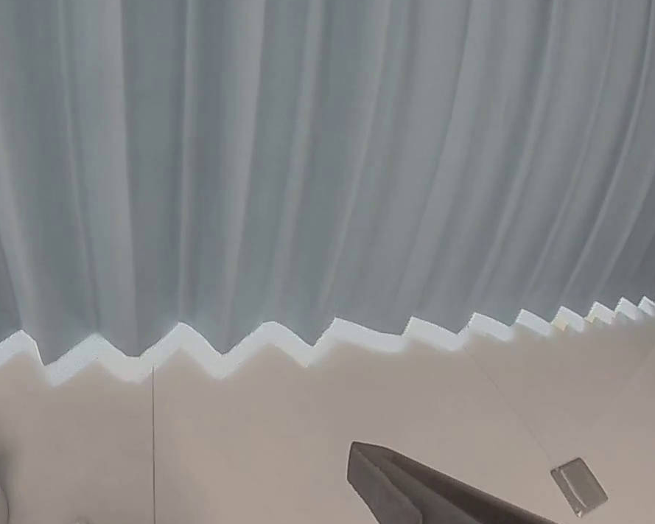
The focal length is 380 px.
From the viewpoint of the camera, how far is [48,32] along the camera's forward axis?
406 mm

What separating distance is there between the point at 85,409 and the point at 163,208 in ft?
1.279

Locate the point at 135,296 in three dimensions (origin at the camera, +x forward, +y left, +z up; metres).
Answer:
(0.617, 0.335, -0.062)

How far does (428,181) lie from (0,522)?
900 mm

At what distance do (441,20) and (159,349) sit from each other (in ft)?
2.599

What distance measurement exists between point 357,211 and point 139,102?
0.414 m

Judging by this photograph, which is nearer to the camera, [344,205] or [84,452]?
[84,452]

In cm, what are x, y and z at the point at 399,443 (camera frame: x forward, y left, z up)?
(67.9, -14.6, -31.9)

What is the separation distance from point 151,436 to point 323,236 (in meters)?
0.470

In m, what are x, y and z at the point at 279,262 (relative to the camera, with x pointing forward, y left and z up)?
(0.728, 0.089, 0.000)

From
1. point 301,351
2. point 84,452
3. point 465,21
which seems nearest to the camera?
point 84,452

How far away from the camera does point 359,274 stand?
815 mm

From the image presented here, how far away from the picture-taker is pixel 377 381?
0.785 meters

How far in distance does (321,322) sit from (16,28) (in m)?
0.764

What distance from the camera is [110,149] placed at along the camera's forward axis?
492 mm

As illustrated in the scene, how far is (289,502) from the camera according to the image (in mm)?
528

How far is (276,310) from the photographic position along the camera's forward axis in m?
0.808

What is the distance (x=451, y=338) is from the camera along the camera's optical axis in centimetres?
96.5

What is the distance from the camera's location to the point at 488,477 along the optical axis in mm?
646

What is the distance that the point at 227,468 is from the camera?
1.787 ft

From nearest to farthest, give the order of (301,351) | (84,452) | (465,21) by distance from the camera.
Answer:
(84,452)
(465,21)
(301,351)

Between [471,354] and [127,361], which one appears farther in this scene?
[471,354]
